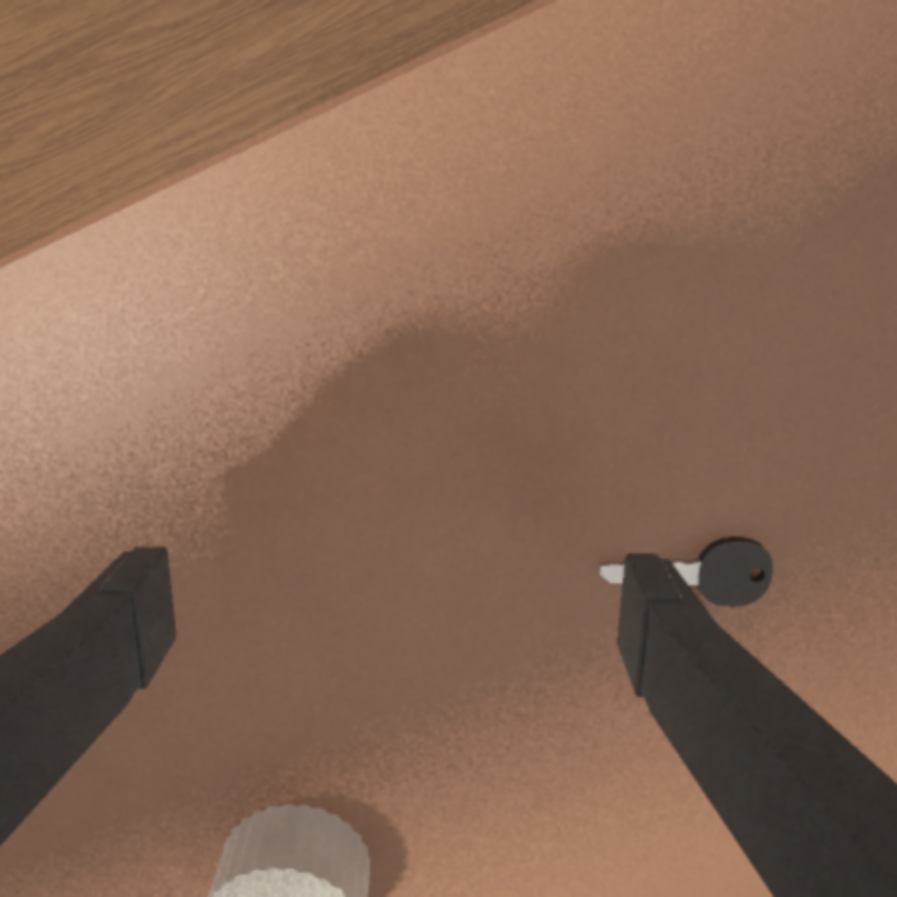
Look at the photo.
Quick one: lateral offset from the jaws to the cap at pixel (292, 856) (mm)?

left by 30 mm

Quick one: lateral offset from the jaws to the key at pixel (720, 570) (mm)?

right by 81 mm

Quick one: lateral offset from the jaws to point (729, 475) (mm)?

right by 82 mm

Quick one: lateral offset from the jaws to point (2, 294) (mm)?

left by 92 mm

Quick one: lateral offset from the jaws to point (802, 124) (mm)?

right by 87 mm

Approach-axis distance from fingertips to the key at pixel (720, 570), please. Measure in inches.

1.1 in

